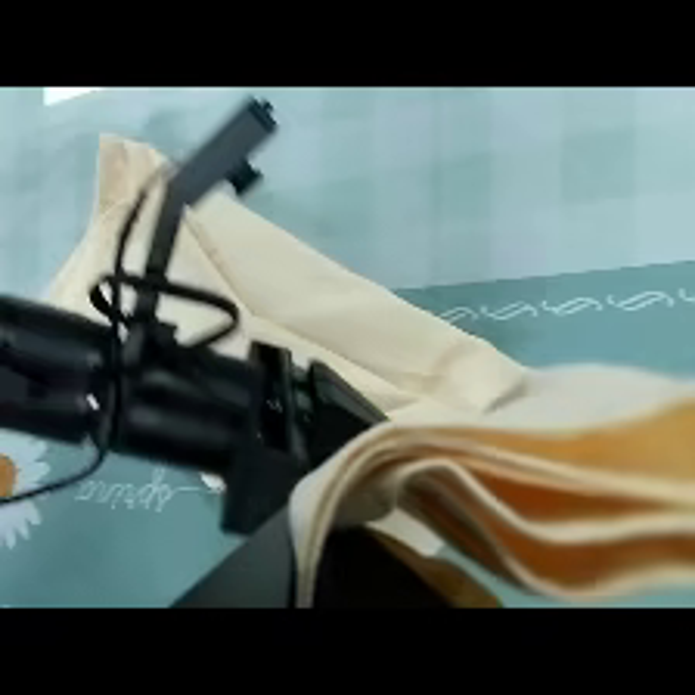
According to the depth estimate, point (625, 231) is 38 centimeters from the camera.
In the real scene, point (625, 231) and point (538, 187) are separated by 5 centimeters, point to point.
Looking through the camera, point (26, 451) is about 59 centimeters away.
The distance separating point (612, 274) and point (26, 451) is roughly 46 centimeters.
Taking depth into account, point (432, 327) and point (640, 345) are 11 centimeters apart.
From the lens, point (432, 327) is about 42 centimeters away.
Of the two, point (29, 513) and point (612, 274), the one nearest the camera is point (612, 274).
